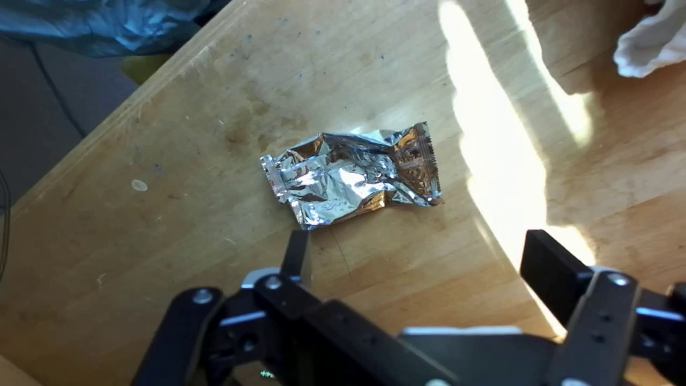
The spot at column 461, row 26 — depth?
a: 305 mm b: 449 mm
a: 305 mm

Let me know how far beyond the spot at column 93, row 218 the spot at column 51, row 283 sits along the viewing direction.
a: 71 mm b: 109 mm
a: 71 mm

Taking the spot at column 597, row 31 as the closer one, how much farther is the spot at column 121, row 310?
a: 344 mm b: 243 mm
b: 243 mm

Which one's further back, the spot at column 535, row 366 or the spot at column 350, row 149?
a: the spot at column 350, row 149 b: the spot at column 535, row 366
a: the spot at column 350, row 149

dist the spot at column 93, row 218 to the spot at column 51, row 283?
a: 653 mm b: 250 mm c: 155 mm d: 404 mm
c: 155 mm

